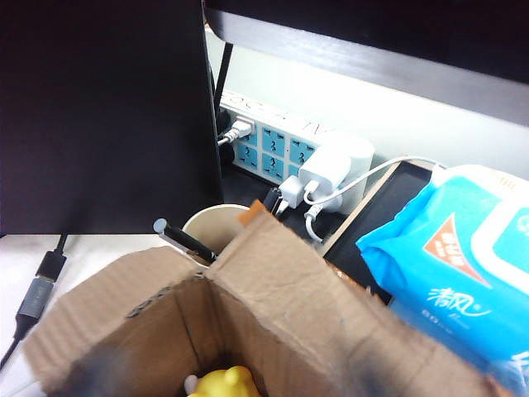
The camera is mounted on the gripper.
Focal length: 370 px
The remaining forward travel before the fingers are even with the box located at (273, 310) is 8.7 cm.
Measured left/right from the fingertips, the box located at (273, 310) sits 0.9 cm to the right.
